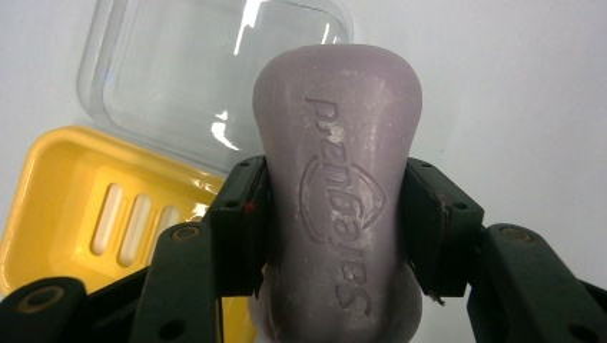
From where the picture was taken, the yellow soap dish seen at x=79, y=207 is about 7 inches away.
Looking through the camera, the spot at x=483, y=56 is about 6 inches away.
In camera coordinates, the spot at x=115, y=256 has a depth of 7 inches.
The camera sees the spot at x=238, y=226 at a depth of 3 inches.
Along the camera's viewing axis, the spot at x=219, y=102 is 7 inches out.
